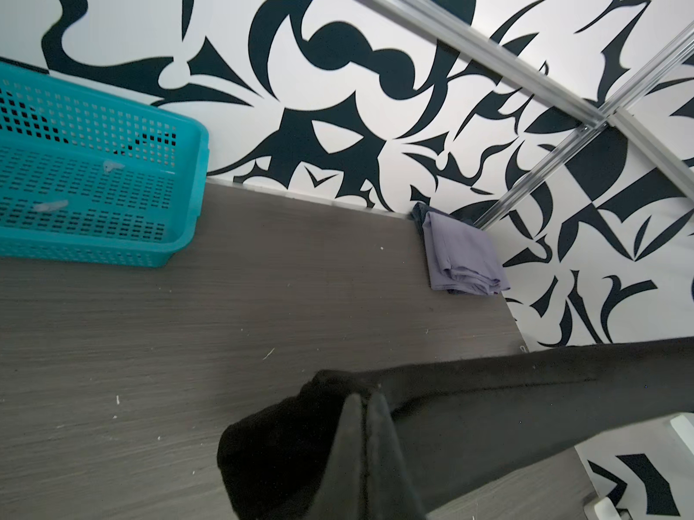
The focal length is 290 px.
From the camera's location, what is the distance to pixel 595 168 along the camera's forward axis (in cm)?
69.6

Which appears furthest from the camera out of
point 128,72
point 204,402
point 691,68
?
point 691,68

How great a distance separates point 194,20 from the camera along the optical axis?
1.376 ft

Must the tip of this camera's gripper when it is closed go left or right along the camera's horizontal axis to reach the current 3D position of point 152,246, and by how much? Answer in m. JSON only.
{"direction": "left", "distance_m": 0.252}

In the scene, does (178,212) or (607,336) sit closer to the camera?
(178,212)

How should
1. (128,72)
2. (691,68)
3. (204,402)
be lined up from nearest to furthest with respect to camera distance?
1. (204,402)
2. (128,72)
3. (691,68)

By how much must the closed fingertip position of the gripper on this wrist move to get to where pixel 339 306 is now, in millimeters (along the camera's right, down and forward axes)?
(-16, 38, 488)

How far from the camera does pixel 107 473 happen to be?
34.8 centimetres

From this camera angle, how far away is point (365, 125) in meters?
0.609

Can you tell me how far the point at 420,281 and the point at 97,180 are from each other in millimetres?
659

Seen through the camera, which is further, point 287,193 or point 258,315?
point 287,193

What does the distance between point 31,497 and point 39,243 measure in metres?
0.244

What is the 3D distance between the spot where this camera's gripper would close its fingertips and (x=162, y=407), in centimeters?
40.6

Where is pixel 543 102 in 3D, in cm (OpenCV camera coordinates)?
(45.4, -34.0, 63.5)

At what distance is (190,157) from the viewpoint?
0.531 m

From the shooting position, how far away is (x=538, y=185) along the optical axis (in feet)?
2.691

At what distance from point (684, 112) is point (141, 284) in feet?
3.505

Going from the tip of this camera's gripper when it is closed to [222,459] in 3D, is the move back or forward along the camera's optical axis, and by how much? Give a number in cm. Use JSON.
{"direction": "forward", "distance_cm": 4.0}

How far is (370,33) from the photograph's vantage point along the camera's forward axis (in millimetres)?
471

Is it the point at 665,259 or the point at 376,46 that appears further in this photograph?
the point at 665,259

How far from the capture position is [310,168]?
66.8 cm

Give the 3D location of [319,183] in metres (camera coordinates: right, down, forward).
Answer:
(-0.064, -0.175, 0.709)

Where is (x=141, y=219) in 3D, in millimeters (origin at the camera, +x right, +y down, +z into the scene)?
(-340, -64, 501)

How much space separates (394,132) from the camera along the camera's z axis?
63.8cm

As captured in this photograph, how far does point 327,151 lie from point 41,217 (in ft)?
1.562

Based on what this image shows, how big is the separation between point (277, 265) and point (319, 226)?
0.481ft

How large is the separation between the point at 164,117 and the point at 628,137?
964mm
